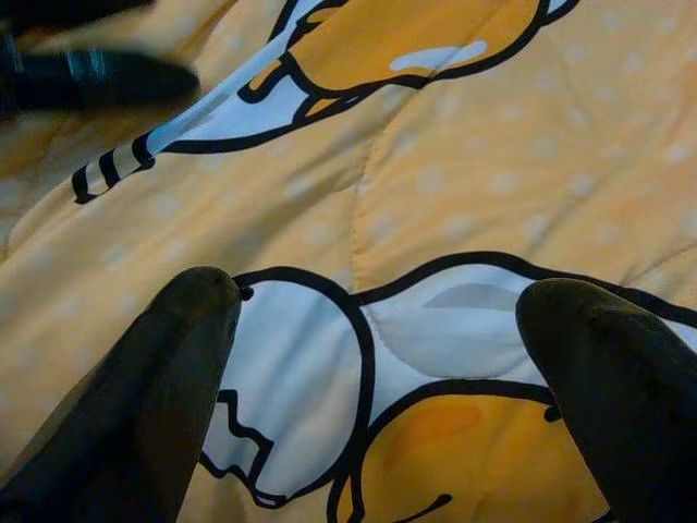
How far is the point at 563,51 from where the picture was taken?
0.673 feet

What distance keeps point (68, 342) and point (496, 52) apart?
0.230 meters

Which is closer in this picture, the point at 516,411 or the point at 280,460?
the point at 516,411

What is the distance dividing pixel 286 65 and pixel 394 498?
0.197 m

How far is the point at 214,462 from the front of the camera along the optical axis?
0.631ft

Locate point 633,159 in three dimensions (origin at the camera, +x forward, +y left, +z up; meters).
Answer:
(0.178, -0.116, 0.040)

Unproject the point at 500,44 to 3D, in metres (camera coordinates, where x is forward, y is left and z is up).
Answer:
(0.210, -0.073, 0.102)

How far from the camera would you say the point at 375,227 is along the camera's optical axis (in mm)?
181

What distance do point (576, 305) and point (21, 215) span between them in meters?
0.221

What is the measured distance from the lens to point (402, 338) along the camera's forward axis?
0.171 metres

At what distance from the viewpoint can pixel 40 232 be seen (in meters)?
0.193

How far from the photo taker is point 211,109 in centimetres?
20.3

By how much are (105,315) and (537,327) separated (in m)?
0.168

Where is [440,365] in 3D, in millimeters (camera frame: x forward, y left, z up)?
(167, -35, -40)

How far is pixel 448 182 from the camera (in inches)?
7.21

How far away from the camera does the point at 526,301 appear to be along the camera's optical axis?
100mm

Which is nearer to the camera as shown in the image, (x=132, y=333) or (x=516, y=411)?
(x=132, y=333)

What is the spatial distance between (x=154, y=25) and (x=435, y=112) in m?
0.146

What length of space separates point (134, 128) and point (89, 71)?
0.033 meters

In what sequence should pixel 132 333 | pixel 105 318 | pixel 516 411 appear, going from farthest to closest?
1. pixel 105 318
2. pixel 516 411
3. pixel 132 333

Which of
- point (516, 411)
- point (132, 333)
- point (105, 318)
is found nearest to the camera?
point (132, 333)

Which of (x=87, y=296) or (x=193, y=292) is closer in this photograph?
(x=193, y=292)

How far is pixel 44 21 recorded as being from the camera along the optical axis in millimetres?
210
